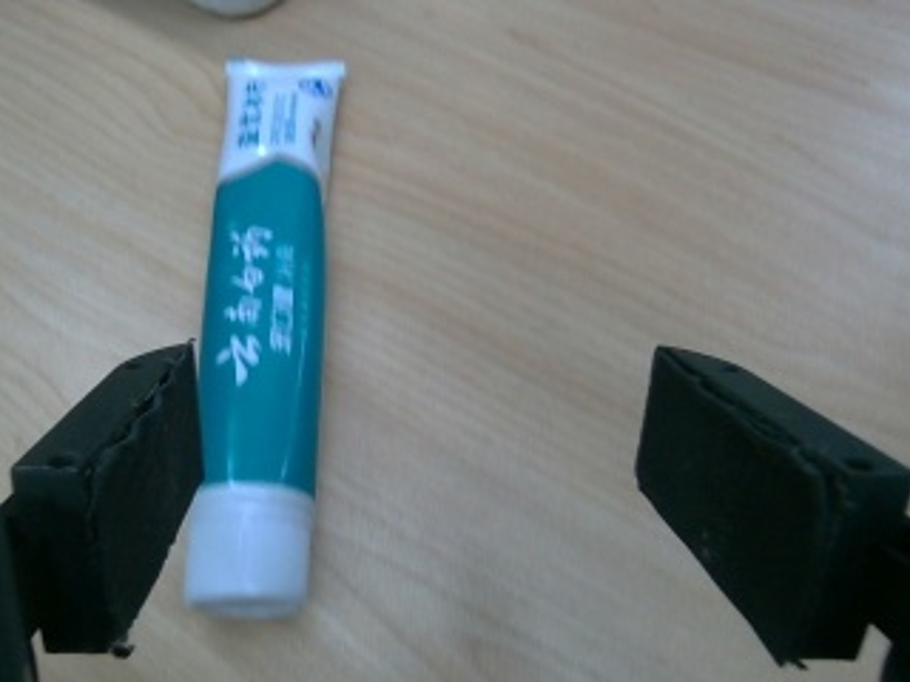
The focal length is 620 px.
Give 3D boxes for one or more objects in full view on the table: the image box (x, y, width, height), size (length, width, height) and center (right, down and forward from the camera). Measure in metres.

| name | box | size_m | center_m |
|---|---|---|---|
| teal toothpaste tube | [185, 60, 159, 559] | [0.190, 0.039, 0.025] | [-0.056, -0.021, 0.178] |

